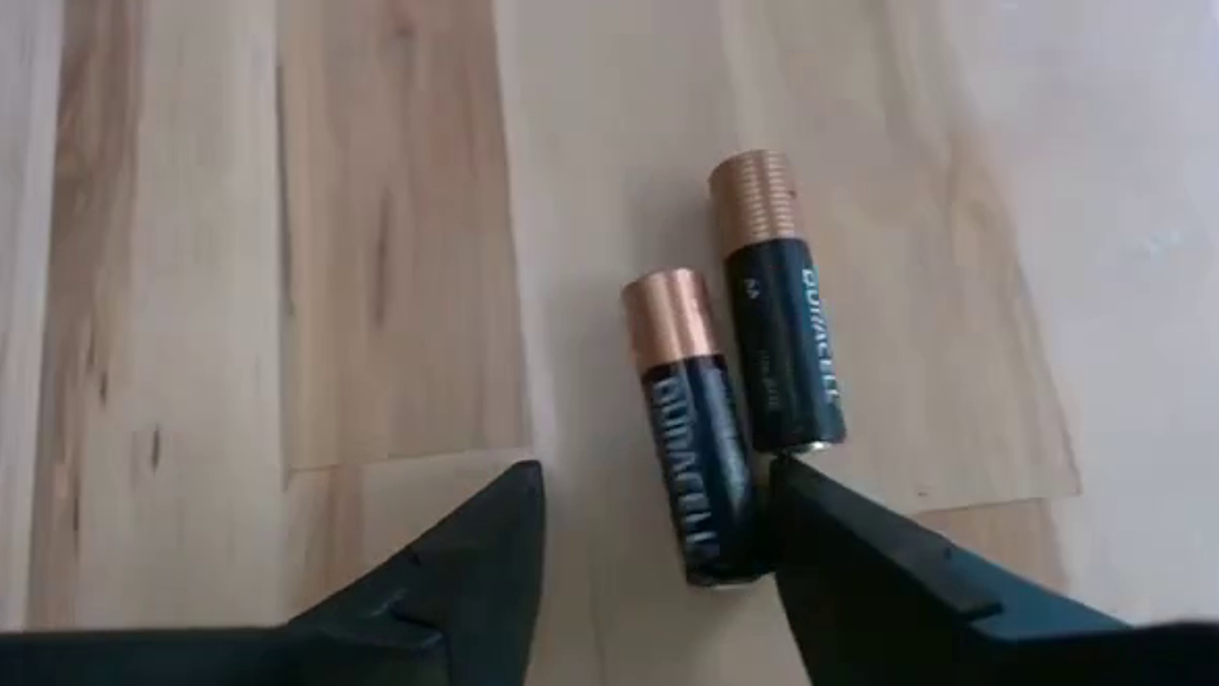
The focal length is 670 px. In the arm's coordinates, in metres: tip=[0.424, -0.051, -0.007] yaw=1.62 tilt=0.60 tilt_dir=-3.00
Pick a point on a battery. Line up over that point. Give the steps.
Battery: at (786, 361)
Spot straight below the gripper: (664, 486)
Error right in the picture ~ 0.017 m
Error up in the picture ~ 0.016 m
Picture right, in the arm's axes = (cos(yaw), sin(yaw)) = (cos(1.62), sin(1.62)) = (-0.049, 0.999)
Picture up, in the arm's axes = (-sin(yaw), cos(yaw)) = (-0.999, -0.049)
Move = error right * picture right + error up * picture up = 0.017 * (-0.049, 0.999) + 0.016 * (-0.999, -0.049) = (-0.017, 0.016) m
Target = tip + move = (0.424, -0.051) + (-0.017, 0.016) = (0.407, -0.035) m
Length of the move = sqrt((-0.017)**2 + 0.016**2) = 0.023 m
Lined up to begin with (within 0.02 m)? 0.023 >= 0.02, so no
